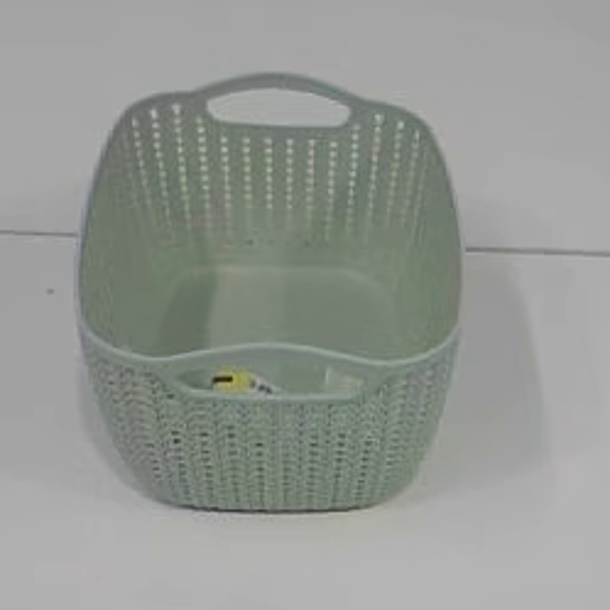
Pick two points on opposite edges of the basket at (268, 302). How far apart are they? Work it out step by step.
Actual span ≈ 15.6 cm
Edges: (77, 293), (461, 293)
Span in pixels = 461 − 77 = 384 px
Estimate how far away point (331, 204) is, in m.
0.611
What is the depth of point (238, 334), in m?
0.595
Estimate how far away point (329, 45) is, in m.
0.827
